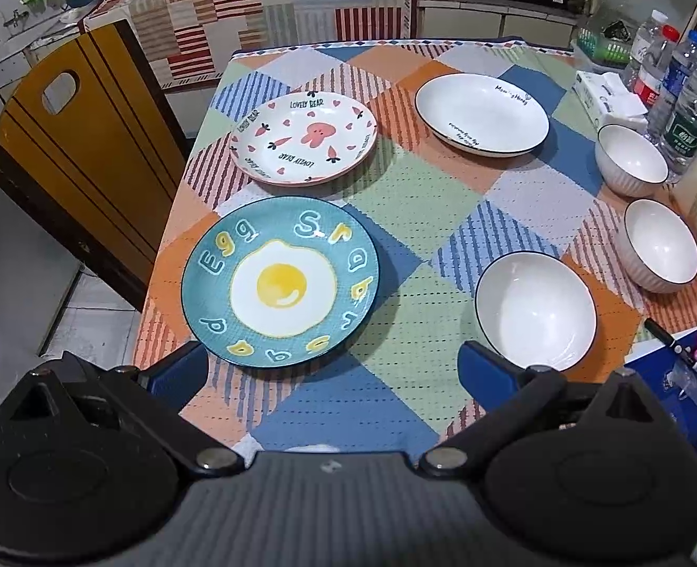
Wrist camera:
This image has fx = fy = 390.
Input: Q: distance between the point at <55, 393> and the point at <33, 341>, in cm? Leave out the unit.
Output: 156.1
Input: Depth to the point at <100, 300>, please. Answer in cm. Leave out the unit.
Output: 133.5
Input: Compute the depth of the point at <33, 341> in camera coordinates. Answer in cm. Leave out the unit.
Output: 112.8
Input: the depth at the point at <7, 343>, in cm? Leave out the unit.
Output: 97.8
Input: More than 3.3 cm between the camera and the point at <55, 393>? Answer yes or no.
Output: Yes
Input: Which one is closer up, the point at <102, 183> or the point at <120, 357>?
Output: point at <102, 183>
